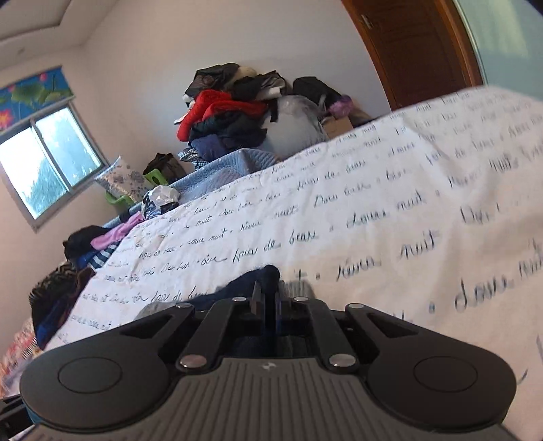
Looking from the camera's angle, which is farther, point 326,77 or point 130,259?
point 326,77

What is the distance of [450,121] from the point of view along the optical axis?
1.009ft

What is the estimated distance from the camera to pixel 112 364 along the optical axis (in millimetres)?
47

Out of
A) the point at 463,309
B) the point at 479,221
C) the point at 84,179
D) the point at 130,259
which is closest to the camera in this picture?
the point at 463,309

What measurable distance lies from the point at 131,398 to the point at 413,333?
79mm

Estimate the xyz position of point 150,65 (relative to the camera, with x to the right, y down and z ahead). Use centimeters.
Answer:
(-124.1, -169.0, 204.6)

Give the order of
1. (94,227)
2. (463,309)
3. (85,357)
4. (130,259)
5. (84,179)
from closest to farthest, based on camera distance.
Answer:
1. (85,357)
2. (463,309)
3. (130,259)
4. (94,227)
5. (84,179)

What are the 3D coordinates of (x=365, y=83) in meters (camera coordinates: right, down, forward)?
(0.840, -1.253, 1.839)

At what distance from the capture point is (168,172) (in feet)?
8.30

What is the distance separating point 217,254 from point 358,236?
208 millimetres

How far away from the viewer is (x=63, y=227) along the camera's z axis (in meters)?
1.74

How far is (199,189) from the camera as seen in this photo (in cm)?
89.3

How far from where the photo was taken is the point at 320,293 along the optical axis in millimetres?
214

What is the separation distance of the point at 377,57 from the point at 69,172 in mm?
3041

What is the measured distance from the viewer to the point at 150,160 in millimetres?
2720

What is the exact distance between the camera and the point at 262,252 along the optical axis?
0.31 meters

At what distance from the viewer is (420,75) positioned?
5.303ft

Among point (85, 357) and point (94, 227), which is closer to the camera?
point (85, 357)

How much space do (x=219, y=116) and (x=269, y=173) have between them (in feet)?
4.14

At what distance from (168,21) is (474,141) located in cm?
274.2

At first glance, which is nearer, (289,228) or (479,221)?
(479,221)

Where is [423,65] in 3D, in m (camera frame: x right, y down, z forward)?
(1.341, -1.395, 1.557)

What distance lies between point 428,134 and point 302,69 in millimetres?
1998
